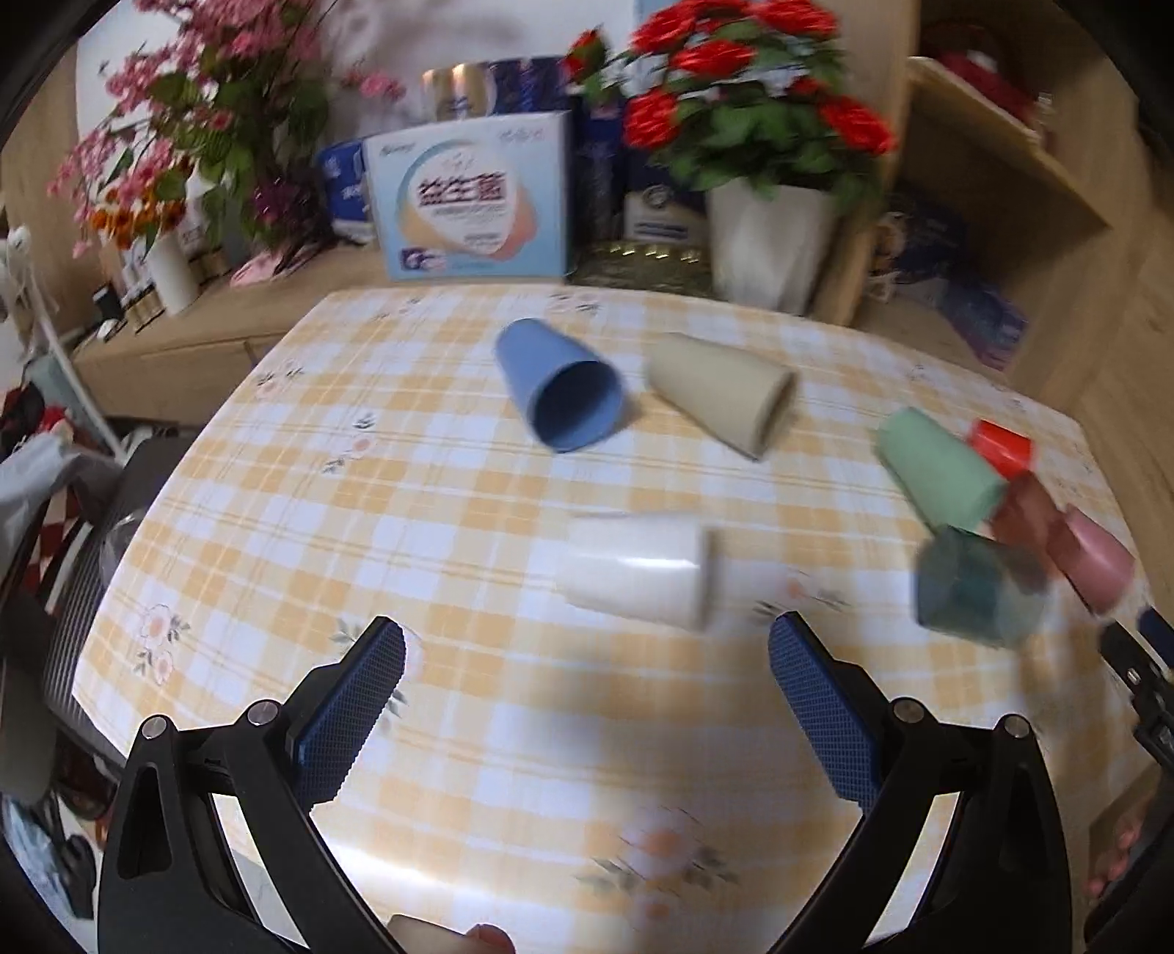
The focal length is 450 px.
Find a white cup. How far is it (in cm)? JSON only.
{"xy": [625, 564], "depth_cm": 20.5}
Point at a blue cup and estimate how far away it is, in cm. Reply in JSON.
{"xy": [564, 389], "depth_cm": 33.2}
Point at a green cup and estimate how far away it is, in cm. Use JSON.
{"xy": [952, 488], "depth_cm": 23.8}
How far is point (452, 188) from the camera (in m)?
0.475
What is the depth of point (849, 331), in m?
0.458
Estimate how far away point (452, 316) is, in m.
0.450
